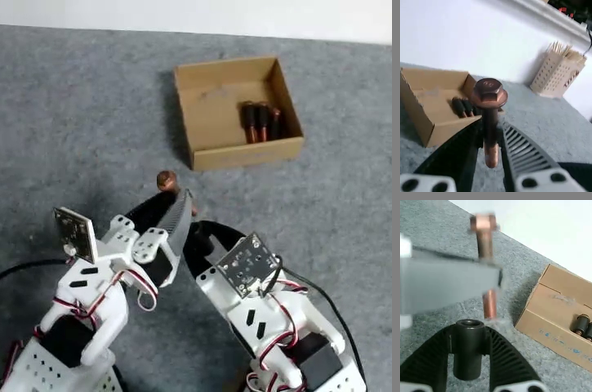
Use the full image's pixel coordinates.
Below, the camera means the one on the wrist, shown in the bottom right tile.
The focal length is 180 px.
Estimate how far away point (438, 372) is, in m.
0.086
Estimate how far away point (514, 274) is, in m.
0.408
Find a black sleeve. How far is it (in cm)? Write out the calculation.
Position in the image: (467, 349)
Endpoints: (469, 319), (469, 380)
Size in pixels = 380 − 319 = 61 px
True size ≈ 4.0 cm
Distance from the camera = focal length × true size / size in pixels = 180 × 4.0 / 61 = 11.8 cm
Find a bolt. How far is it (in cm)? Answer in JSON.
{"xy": [485, 244], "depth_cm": 11.5}
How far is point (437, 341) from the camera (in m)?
0.108
